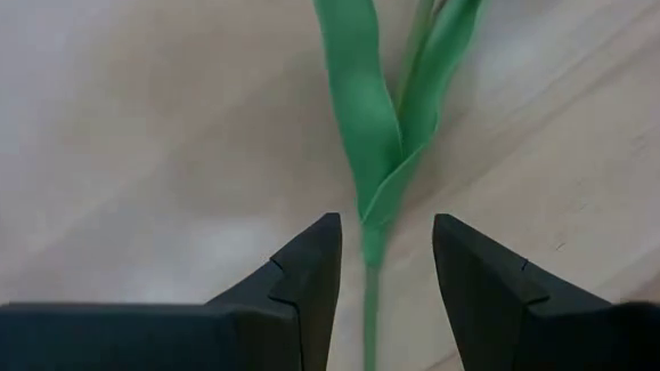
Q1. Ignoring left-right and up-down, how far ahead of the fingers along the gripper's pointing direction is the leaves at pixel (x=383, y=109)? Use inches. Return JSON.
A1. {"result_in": 0.9}

